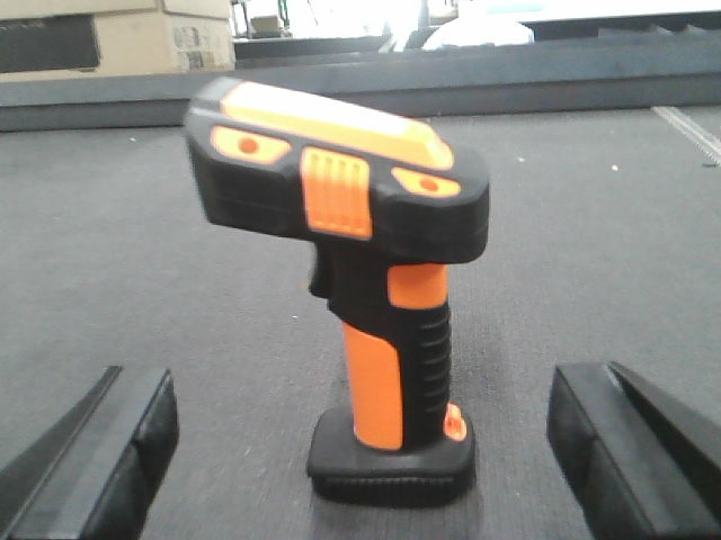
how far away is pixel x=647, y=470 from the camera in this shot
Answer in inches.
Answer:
3.2 inches
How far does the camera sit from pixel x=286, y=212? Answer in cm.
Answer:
17.2 centimetres
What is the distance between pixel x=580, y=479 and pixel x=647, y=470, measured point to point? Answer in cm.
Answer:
1.6 centimetres
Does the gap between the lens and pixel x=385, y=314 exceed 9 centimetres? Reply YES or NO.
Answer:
YES
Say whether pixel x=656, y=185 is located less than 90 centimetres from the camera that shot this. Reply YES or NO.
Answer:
YES
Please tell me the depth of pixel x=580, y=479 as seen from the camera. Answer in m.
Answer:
0.095 metres
